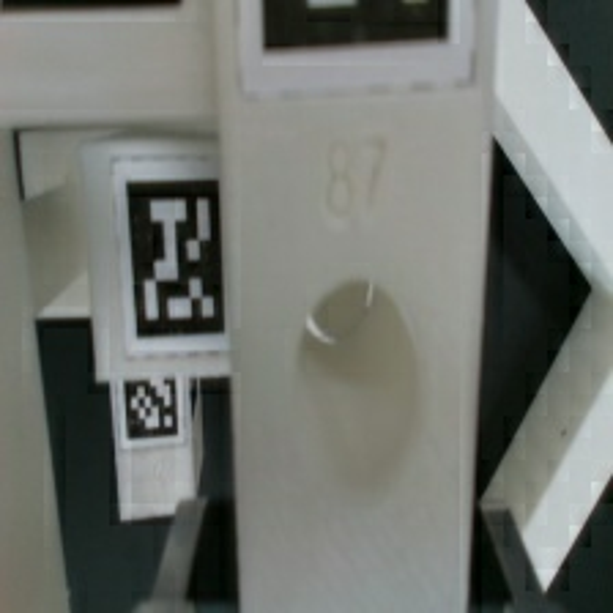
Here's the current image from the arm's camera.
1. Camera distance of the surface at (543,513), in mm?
193
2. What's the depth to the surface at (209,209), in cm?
9.8
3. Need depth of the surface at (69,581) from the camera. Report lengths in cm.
22.1
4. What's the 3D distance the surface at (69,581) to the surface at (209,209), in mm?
183
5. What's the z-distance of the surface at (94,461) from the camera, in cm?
21.2
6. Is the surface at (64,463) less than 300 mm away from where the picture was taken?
Yes
